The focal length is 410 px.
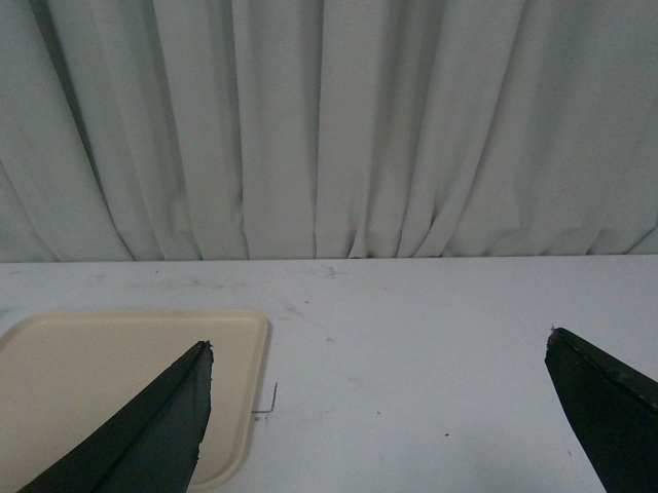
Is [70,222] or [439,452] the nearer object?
[439,452]

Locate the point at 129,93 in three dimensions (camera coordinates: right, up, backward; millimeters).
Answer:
(-226, 178, -459)

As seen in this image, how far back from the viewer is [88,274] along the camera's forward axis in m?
0.608

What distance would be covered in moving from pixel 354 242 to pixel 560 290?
11.69 inches

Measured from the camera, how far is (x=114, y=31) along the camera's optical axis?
42.3 centimetres

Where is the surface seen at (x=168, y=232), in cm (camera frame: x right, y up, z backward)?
(-23.4, 2.7, -59.4)

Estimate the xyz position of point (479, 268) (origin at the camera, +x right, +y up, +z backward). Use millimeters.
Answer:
(226, -26, -615)

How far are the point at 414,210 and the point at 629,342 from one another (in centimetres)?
30.2

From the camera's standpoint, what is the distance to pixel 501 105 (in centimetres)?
48.7

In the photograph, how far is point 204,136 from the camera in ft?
1.616

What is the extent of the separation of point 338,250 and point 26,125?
431mm

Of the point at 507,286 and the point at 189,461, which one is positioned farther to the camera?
the point at 507,286

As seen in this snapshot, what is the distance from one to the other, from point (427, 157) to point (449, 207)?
8.6 centimetres

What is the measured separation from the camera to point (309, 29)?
0.442 meters

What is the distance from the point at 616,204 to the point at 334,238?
15.87 inches

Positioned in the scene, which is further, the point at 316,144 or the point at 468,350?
the point at 316,144

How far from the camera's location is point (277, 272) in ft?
1.998

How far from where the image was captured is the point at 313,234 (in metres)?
0.600

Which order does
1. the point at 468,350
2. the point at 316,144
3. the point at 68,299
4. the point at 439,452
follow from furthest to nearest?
1. the point at 68,299
2. the point at 316,144
3. the point at 468,350
4. the point at 439,452

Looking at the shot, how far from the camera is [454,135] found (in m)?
0.499

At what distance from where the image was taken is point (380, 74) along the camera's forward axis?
0.454 m

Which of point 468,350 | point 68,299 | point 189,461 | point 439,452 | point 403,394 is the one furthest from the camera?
point 68,299

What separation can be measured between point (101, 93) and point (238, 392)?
15.00 inches
